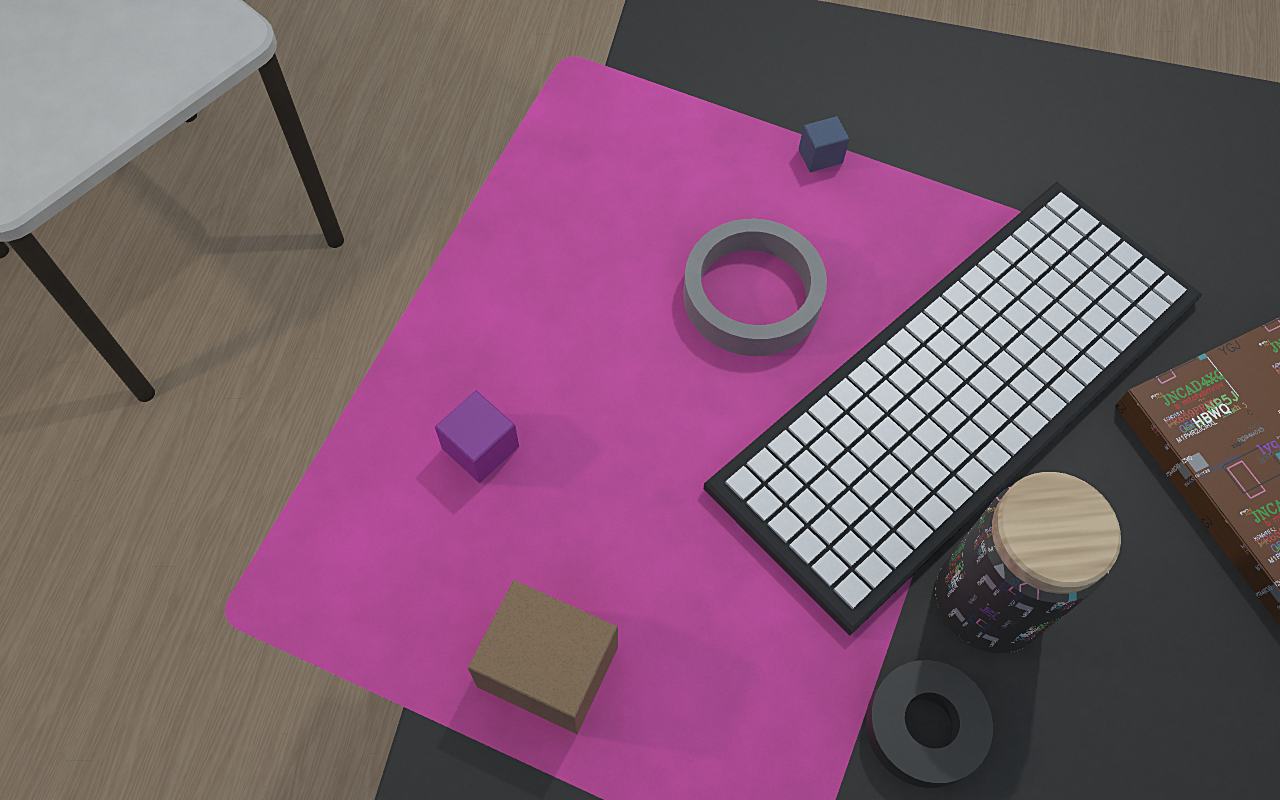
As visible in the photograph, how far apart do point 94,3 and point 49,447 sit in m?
0.65

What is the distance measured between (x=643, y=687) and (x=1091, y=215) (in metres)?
0.47

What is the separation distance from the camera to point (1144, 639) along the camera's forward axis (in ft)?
2.36

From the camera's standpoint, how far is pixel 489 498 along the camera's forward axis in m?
0.75

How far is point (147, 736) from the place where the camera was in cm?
155.4

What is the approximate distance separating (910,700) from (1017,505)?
0.467 ft

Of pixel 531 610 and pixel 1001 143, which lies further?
pixel 1001 143

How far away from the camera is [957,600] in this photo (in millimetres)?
685

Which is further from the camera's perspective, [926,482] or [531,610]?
[926,482]

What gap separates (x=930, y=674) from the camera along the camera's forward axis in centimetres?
68.8

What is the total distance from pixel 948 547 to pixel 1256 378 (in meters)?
0.24

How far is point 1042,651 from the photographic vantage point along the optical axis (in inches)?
28.15

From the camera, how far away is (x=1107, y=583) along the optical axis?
2.411ft

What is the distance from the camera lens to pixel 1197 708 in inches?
27.60

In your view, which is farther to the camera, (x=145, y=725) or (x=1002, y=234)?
(x=145, y=725)

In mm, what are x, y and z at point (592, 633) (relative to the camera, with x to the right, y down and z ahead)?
(-27, 133, 665)

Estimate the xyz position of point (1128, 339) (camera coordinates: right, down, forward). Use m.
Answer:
(0.332, -0.041, 0.794)

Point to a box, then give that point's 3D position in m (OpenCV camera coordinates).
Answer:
(544, 656), at (-0.054, 0.144, 0.658)
